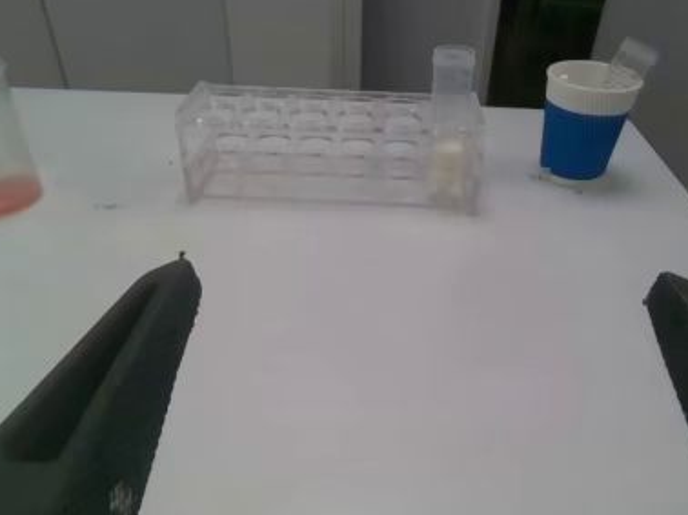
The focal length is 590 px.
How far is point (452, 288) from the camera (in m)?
0.41
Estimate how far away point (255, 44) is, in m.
1.25
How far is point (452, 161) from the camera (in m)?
0.47
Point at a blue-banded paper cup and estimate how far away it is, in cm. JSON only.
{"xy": [586, 99], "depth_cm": 47.0}
